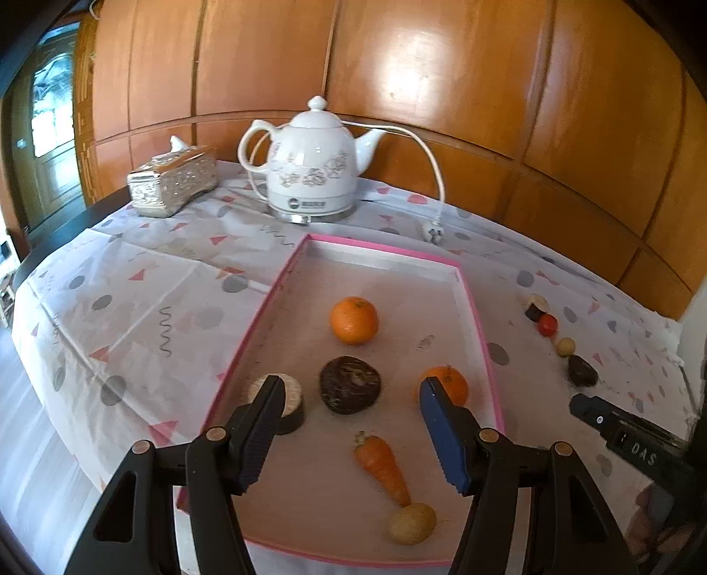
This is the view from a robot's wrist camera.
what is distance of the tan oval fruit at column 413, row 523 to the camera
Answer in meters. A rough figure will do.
0.11 meters.

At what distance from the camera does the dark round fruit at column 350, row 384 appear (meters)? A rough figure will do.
0.18 meters.

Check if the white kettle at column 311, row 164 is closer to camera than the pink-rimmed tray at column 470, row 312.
No.

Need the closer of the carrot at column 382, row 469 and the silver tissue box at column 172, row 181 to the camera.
The carrot.

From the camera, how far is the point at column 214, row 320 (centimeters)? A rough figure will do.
24 centimeters.

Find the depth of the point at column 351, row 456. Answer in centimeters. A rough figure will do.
16 centimeters.

